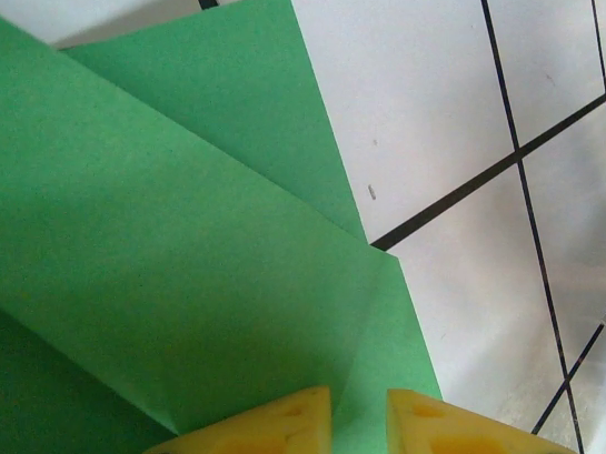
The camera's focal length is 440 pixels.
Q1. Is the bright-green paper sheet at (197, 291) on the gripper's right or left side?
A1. My answer: left.

